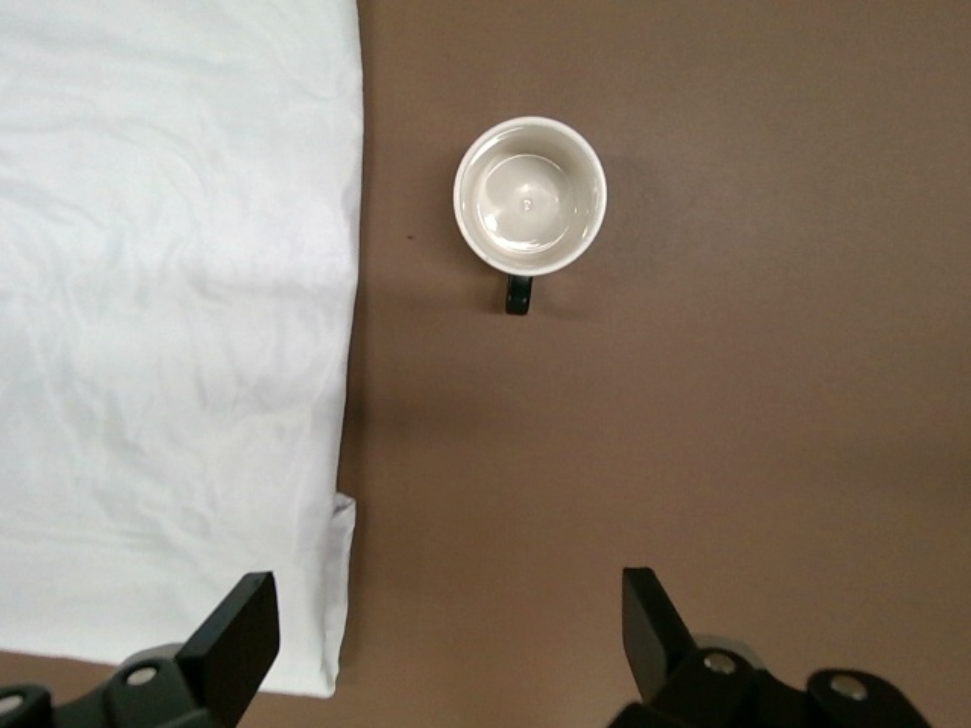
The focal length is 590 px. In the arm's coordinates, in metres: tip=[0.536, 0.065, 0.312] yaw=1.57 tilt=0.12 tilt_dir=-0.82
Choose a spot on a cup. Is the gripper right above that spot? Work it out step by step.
Cup: at (531, 182)
Spot straight below the gripper: (505, 364)
Offset right in the image ≈ 0.021 m
Offset up in the image ≈ 0.138 m
Image right, in the arm's axes = (cos(yaw), sin(yaw)) = (cos(1.57), sin(1.57)) = (0.001, 1.000)
Image up, in the arm's axes = (-sin(yaw), cos(yaw)) = (-1.000, 0.001)
Move = offset right × image right + offset up × image up = 0.021 × (0.001, 1.000) + 0.138 × (-1.000, 0.001) = (-0.138, 0.021) m
New position = tip + move = (0.536, 0.065) + (-0.138, 0.021) = (0.398, 0.086) m
Length of the move = √((-0.138)² + 0.021²) = 0.140 m
Lined up (within 0.02 m)? 0.140 ≥ 0.02, so no
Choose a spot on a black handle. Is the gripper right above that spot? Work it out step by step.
Black handle: at (521, 284)
Spot straight below the gripper: (505, 364)
Offset right in the image ≈ 0.014 m
Offset up in the image ≈ 0.066 m
Image right, in the arm's axes = (cos(yaw), sin(yaw)) = (cos(1.57), sin(1.57)) = (0.001, 1.000)
Image up, in the arm's axes = (-sin(yaw), cos(yaw)) = (-1.000, 0.001)
Move = offset right × image right + offset up × image up = 0.014 × (0.001, 1.000) + 0.066 × (-1.000, 0.001) = (-0.066, 0.014) m
New position = tip + move = (0.536, 0.065) + (-0.066, 0.014) = (0.470, 0.079) m
Length of the move = √((-0.066)² + 0.014²) = 0.067 m
Lined up (within 0.02 m)? 0.067 ≥ 0.02, so no
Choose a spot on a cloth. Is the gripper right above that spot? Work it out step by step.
Cloth: at (179, 135)
Spot straight below the gripper: (505, 364)
Offset right in the image ≈ -0.246 m
Offset up in the image ≈ 0.179 m
Image right, in the arm's axes = (cos(yaw), sin(yaw)) = (cos(1.57), sin(1.57)) = (0.001, 1.000)
Image up, in the arm's axes = (-sin(yaw), cos(yaw)) = (-1.000, 0.001)
Move = offset right × image right + offset up × image up = -0.246 × (0.001, 1.000) + 0.179 × (-1.000, 0.001) = (-0.179, -0.246) m
New position = tip + move = (0.536, 0.065) + (-0.179, -0.246) = (0.357, -0.181) m
Length of the move = √((-0.179)² + (-0.246)²) = 0.304 m
Lined up (within 0.02 m)? 0.304 ≥ 0.02, so no
